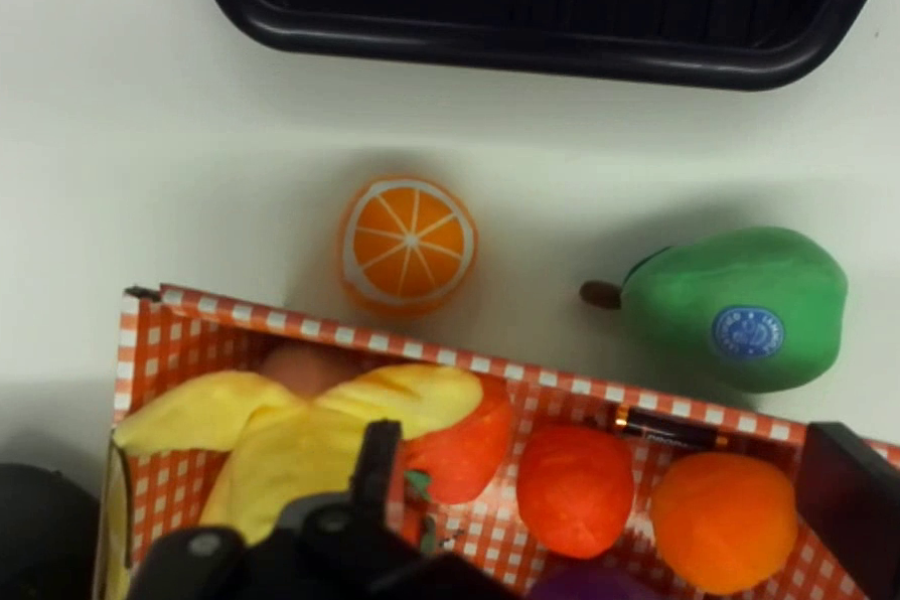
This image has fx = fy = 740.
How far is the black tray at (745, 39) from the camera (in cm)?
27.2
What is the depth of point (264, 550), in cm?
11.6
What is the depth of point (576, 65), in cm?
27.5
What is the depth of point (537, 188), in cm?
30.9
